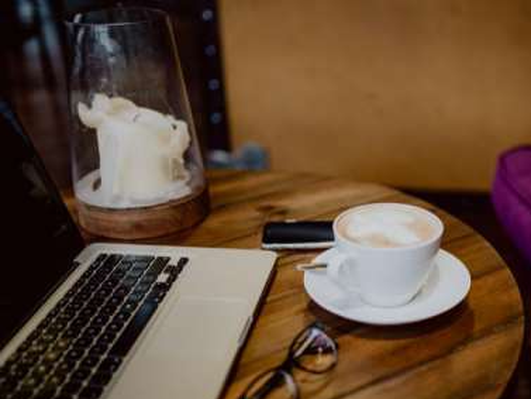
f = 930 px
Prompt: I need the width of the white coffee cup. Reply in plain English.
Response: Width-wise, the white coffee cup comes in at 9.9 centimeters.

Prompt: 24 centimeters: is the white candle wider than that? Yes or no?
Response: no

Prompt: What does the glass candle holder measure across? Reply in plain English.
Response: Side to side, the width of the glass candle holder is about 13.4 centimeters.

